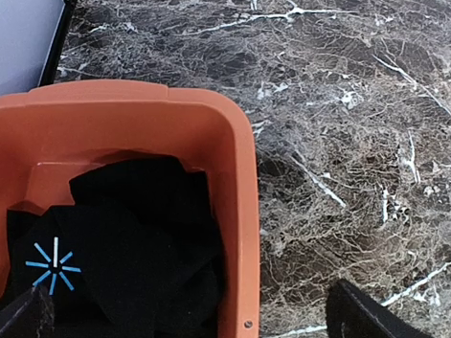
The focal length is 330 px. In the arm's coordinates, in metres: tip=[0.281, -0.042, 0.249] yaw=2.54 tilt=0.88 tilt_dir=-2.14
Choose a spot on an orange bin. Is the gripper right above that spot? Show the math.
Orange bin: pixel (33, 140)
Spot straight below the gripper: (198, 292)
Error right in the picture ~ -0.178 m
Error up in the picture ~ 0.150 m
Picture right, in the arm's axes = (cos(yaw), sin(yaw)) = (cos(2.54), sin(2.54)) = (-0.824, 0.566)
Picture up, in the arm's axes = (-sin(yaw), cos(yaw)) = (-0.566, -0.824)
Move = error right * picture right + error up * picture up = -0.178 * (-0.824, 0.566) + 0.150 * (-0.566, -0.824) = (0.062, -0.224) m
Goal = tip + move = (0.281, -0.042) + (0.062, -0.224) = (0.343, -0.266) m
Length of the move = sqrt(0.062**2 + (-0.224)**2) = 0.232 m
Lined up (within 0.02 m)? 0.232 >= 0.02, so no
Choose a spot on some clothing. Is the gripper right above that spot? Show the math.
Clothing: pixel (137, 290)
Spot straight below the gripper: (198, 292)
Error right in the picture ~ -0.041 m
Error up in the picture ~ 0.002 m
Picture right, in the arm's axes = (cos(yaw), sin(yaw)) = (cos(2.54), sin(2.54)) = (-0.824, 0.566)
Picture up, in the arm's axes = (-sin(yaw), cos(yaw)) = (-0.566, -0.824)
Move = error right * picture right + error up * picture up = -0.041 * (-0.824, 0.566) + 0.002 * (-0.566, -0.824) = (0.033, -0.025) m
Goal = tip + move = (0.281, -0.042) + (0.033, -0.025) = (0.314, -0.067) m
Length of the move = sqrt(0.033**2 + (-0.025)**2) = 0.041 m
Lined up (within 0.02 m)? 0.041 >= 0.02, so no
